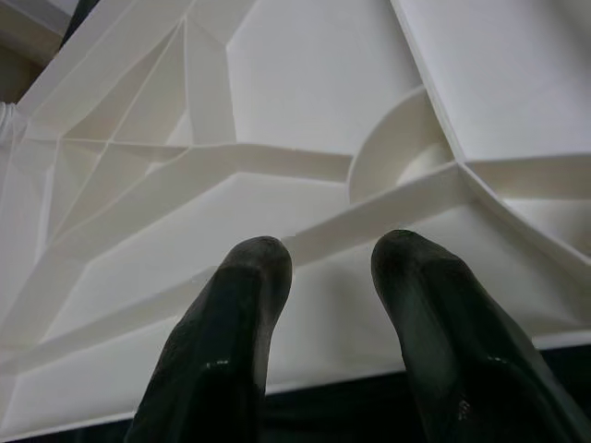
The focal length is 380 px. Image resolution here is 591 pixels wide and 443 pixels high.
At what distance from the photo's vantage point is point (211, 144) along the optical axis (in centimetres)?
18.3

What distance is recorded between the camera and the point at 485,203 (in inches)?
4.41

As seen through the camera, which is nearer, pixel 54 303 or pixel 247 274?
pixel 247 274

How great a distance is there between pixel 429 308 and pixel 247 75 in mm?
171

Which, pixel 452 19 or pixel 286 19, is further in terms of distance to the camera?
pixel 286 19

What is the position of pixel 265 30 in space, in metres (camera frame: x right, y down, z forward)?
(-0.018, -0.103, 0.203)

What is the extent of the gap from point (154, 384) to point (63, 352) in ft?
0.660

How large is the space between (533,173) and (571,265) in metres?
0.025

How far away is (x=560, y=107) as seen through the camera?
10.3cm

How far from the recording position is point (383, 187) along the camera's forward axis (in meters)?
0.130

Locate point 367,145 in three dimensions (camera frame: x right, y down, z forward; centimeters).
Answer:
(2.3, -2.5, 12.7)

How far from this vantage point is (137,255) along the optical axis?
0.679ft

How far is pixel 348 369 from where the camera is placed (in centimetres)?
10.8

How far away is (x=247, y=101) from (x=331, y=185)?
7.8 centimetres

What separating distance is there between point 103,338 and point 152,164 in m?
0.099

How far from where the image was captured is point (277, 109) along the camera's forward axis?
177 mm

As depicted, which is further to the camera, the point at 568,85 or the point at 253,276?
the point at 568,85

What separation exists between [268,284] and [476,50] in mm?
105

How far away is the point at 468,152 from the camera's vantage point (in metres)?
0.111

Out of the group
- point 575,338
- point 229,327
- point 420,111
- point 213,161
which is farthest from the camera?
point 213,161

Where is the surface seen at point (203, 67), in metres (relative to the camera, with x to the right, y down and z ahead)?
(-0.053, -0.086, 0.210)

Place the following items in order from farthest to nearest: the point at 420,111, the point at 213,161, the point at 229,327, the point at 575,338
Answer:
the point at 213,161
the point at 420,111
the point at 575,338
the point at 229,327

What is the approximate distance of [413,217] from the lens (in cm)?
12.5
